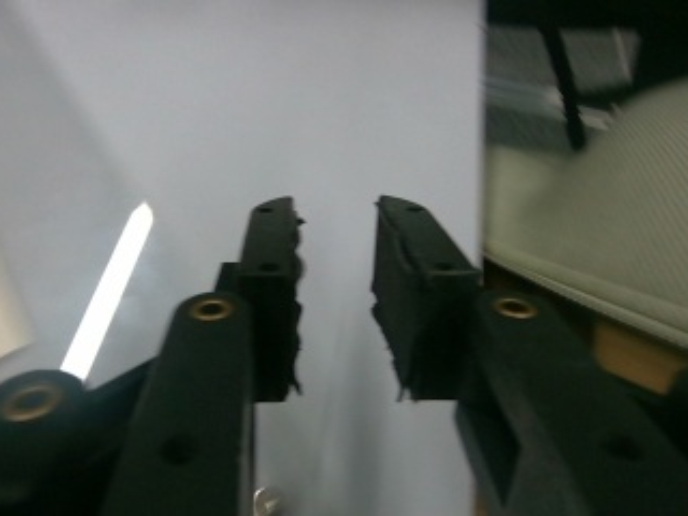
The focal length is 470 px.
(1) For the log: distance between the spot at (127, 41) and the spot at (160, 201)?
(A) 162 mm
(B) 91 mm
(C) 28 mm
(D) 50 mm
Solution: B
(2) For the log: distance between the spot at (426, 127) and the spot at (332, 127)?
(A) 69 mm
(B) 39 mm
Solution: B
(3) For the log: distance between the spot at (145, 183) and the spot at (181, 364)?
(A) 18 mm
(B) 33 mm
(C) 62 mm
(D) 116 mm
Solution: D
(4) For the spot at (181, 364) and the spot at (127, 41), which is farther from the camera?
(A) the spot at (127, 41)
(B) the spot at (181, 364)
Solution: A
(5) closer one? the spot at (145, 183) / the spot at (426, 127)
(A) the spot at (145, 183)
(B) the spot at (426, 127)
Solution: A
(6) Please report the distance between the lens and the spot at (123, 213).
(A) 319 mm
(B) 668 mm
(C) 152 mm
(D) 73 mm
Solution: C
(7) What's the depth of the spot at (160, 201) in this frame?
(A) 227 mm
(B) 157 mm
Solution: B
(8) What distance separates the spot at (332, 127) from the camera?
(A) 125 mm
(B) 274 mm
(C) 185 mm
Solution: C
